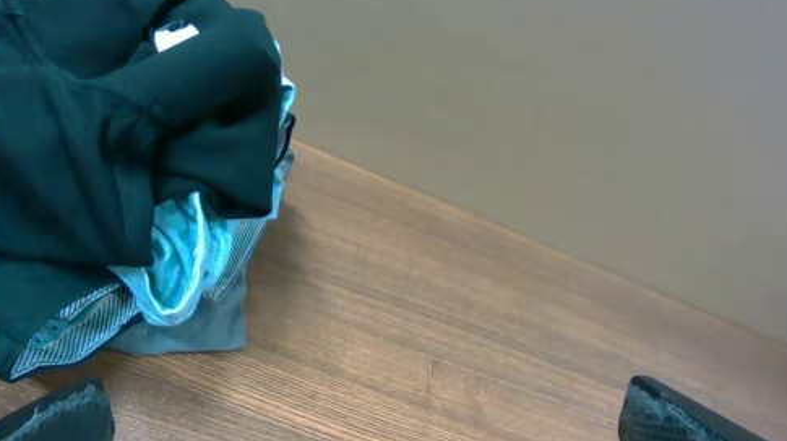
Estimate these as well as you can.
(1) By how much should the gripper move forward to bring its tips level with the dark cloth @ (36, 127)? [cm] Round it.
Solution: around 15 cm
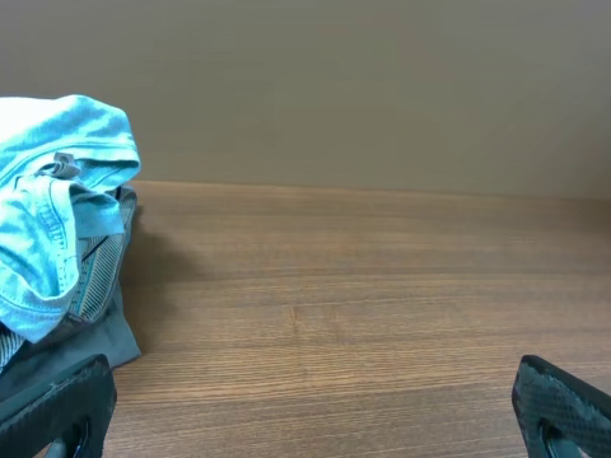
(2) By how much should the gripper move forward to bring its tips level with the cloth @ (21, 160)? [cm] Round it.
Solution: around 21 cm
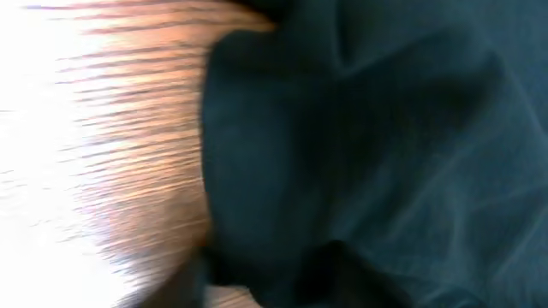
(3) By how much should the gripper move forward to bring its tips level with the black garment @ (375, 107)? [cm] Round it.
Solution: around 3 cm
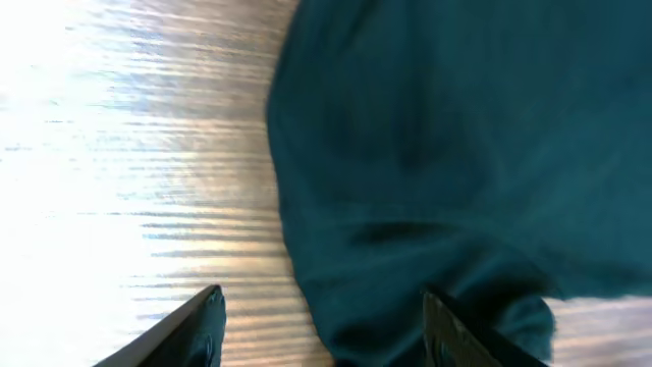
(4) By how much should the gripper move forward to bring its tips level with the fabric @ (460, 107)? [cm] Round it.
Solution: around 9 cm
